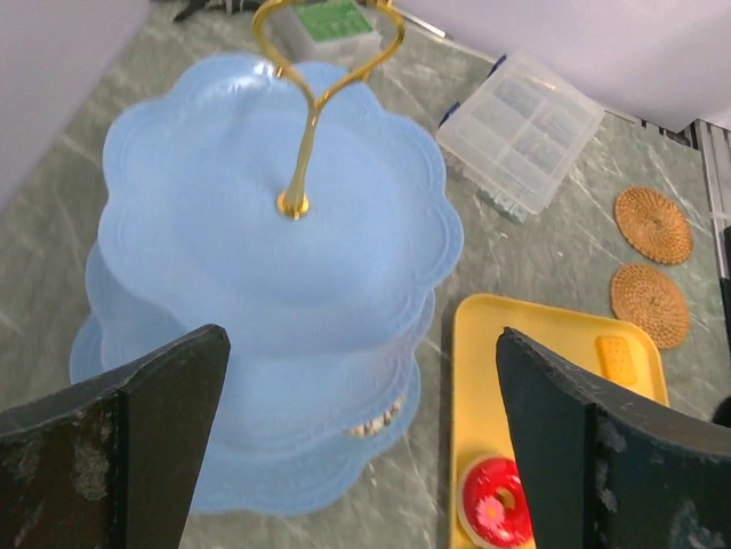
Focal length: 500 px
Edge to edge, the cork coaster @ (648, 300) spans 0.10 m.
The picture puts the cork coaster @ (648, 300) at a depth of 0.53 m.
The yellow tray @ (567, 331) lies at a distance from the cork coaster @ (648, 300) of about 0.12 m.
